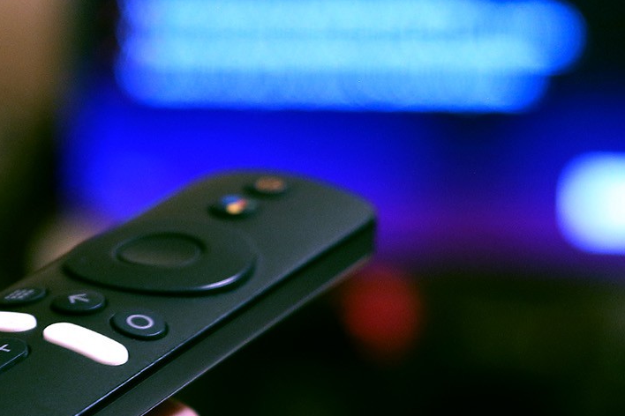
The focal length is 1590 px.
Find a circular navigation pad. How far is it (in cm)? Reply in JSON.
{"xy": [165, 257], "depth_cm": 23.1}
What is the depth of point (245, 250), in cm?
23.1
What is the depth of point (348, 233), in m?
0.238
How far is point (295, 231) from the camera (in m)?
0.237
